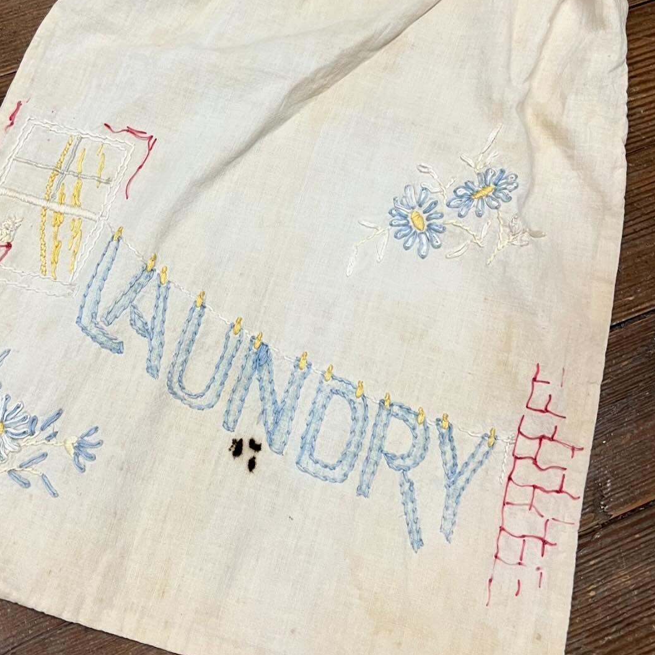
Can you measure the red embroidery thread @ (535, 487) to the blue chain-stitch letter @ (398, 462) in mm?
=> 87
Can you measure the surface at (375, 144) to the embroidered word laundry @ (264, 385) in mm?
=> 178
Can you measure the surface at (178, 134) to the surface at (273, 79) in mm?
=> 74
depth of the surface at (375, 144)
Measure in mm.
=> 827
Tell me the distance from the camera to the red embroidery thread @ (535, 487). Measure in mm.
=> 771
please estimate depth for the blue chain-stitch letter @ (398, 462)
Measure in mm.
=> 769
